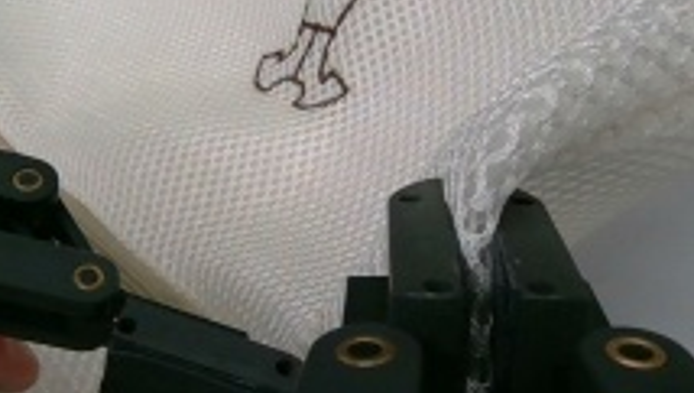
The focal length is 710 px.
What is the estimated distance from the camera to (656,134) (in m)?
0.132

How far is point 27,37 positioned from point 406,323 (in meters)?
0.275

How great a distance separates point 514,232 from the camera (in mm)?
94

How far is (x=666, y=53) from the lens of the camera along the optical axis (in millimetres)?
118

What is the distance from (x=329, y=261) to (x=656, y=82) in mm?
106

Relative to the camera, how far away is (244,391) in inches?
4.04

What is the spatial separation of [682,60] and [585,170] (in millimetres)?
29

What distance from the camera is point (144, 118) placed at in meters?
0.250

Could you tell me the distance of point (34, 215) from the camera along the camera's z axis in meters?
0.111

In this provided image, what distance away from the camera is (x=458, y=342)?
8.1 cm

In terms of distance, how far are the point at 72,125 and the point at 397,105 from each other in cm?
12.3

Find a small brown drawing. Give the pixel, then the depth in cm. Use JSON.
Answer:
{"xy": [338, 4], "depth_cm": 24.3}

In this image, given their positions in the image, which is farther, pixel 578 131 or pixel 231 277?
pixel 231 277

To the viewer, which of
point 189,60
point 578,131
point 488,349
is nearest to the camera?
point 488,349

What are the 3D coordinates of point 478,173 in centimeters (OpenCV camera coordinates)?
(2.1, -0.3, 10.9)

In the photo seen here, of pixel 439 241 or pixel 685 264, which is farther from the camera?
pixel 685 264

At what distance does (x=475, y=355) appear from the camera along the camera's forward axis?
88 millimetres

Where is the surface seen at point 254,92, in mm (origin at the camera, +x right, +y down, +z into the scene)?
(-30, -35, 240)
